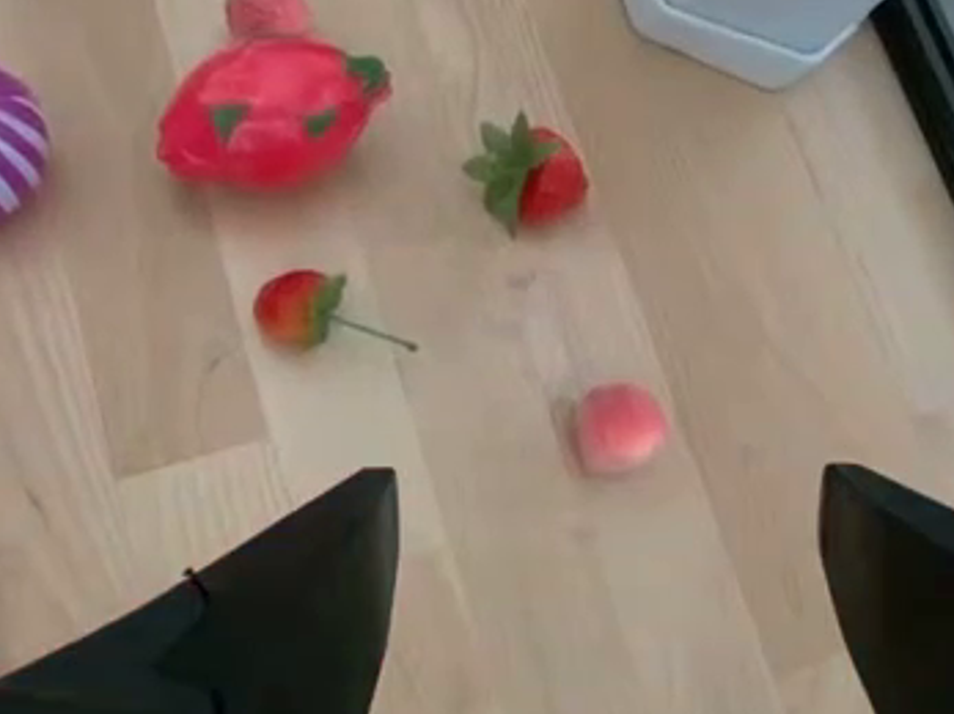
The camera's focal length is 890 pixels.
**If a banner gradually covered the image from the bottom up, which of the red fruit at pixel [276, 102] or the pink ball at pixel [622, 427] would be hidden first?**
The pink ball

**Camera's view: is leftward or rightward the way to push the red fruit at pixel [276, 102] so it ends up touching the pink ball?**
Rightward

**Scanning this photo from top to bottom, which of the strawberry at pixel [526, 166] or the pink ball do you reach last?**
The pink ball

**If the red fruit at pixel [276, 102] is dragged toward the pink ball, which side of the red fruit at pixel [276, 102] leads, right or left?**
Right

